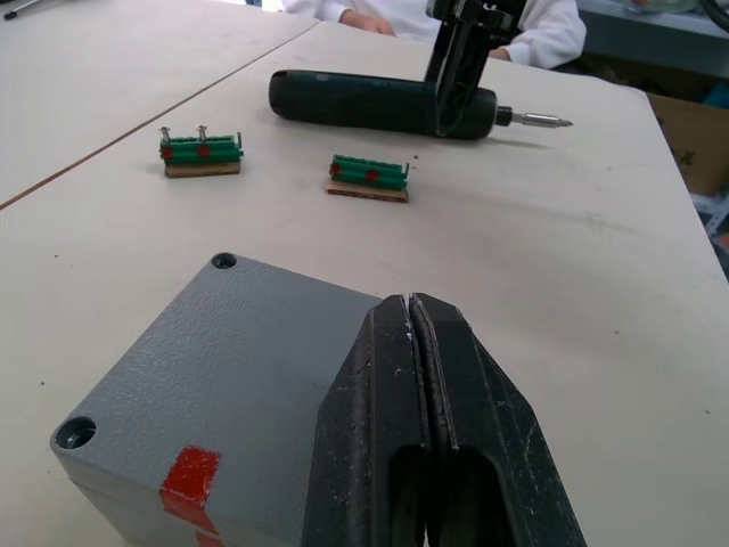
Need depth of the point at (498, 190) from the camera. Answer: I'd say 30.6 cm.
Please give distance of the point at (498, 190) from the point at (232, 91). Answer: About 24.3 cm.
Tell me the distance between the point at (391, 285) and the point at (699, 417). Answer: About 14.4 cm.
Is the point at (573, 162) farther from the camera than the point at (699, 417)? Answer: Yes
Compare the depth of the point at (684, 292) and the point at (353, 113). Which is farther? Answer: the point at (353, 113)
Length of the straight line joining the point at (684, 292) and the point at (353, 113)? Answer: approx 24.8 cm
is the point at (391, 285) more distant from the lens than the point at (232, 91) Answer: No
